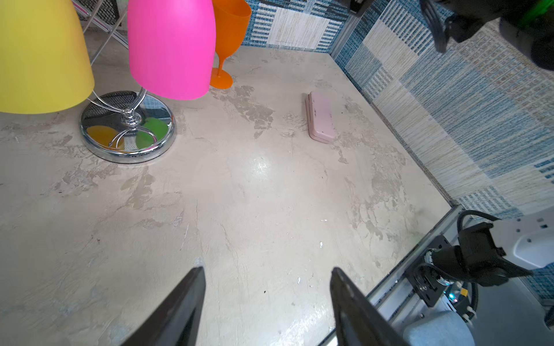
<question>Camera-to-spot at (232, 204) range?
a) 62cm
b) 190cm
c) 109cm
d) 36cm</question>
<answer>d)</answer>
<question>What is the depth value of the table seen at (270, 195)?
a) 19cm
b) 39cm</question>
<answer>b)</answer>
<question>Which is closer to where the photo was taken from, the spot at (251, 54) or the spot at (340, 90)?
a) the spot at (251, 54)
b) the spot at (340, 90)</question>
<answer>a)</answer>
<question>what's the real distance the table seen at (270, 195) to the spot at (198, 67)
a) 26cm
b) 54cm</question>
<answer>a)</answer>
